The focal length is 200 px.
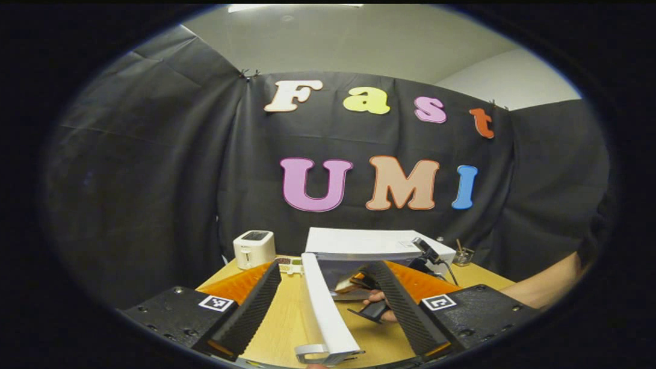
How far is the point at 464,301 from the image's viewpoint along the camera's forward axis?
55mm

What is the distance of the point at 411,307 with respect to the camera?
0.067 m

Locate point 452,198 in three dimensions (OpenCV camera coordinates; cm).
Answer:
(60.7, 7.0, 79.1)

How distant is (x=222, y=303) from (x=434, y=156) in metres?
0.918

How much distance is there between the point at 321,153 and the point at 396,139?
33.7 centimetres

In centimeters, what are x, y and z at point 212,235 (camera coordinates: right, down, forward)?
(-52.3, 25.7, 72.9)

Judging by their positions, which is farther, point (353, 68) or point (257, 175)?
point (353, 68)

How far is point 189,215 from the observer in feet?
1.954

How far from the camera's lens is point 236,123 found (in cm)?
76.2

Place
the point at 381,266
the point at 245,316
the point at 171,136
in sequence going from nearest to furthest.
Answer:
the point at 245,316, the point at 381,266, the point at 171,136

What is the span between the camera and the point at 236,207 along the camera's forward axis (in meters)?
0.766

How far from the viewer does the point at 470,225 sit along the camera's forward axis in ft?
2.458

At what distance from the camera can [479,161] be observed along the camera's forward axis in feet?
2.548

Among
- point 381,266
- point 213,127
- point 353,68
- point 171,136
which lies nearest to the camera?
point 381,266

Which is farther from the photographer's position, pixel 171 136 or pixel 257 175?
pixel 257 175

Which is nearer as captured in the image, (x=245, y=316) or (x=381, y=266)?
(x=245, y=316)

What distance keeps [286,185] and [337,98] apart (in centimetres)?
49.0

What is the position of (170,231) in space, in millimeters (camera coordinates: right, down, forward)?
(-561, 181, 493)

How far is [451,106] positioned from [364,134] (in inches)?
21.06

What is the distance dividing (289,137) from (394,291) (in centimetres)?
77.1

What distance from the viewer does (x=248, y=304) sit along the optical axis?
72 mm

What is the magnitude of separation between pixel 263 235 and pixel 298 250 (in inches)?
7.04

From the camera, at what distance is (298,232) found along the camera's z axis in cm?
78.6
